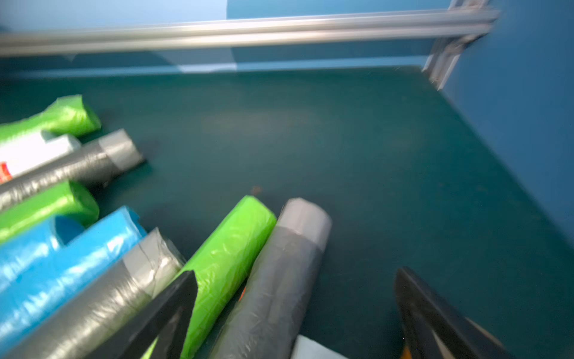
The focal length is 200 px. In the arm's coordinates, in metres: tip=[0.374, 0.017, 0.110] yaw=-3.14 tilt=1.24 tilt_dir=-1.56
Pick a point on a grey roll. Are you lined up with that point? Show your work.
Grey roll: at (260, 331)
Where the gripper would land, going straight down: (296, 316)
Gap right in the picture ≈ -0.023 m
Gap up in the picture ≈ -0.009 m
Picture right, in the arm's axes = (cos(yaw), sin(yaw)) = (cos(-3.14), sin(-3.14)) = (-1.000, -0.002)
Picture up, in the arm's axes = (-sin(yaw), cos(yaw)) = (0.002, -1.000)
Move = gap right × picture right + gap up × picture up = -0.023 × (-1.000, -0.002) + (-0.009) × (0.002, -1.000) = (0.023, 0.009) m
Goal = tip + move = (0.374, 0.017) + (0.023, 0.009) = (0.397, 0.026) m
Distance to move = √(0.023² + 0.009²) = 0.025 m
Lined up (within 0.02 m)? 0.025 ≥ 0.02, so no
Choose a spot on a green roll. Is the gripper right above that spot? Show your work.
Green roll: at (66, 199)
Where the gripper would land, going straight down: (296, 316)
Gap right in the picture ≈ -0.228 m
Gap up in the picture ≈ 0.089 m
Picture right, in the arm's axes = (cos(yaw), sin(yaw)) = (cos(-3.14), sin(-3.14)) = (-1.000, -0.002)
Picture up, in the arm's axes = (-sin(yaw), cos(yaw)) = (0.002, -1.000)
Move = gap right × picture right + gap up × picture up = -0.228 × (-1.000, -0.002) + 0.089 × (0.002, -1.000) = (0.228, -0.089) m
Goal = tip + move = (0.374, 0.017) + (0.228, -0.089) = (0.602, -0.072) m
Distance to move = √(0.228² + (-0.089)²) = 0.245 m
Lined up (within 0.02 m)? 0.245 ≥ 0.02, so no
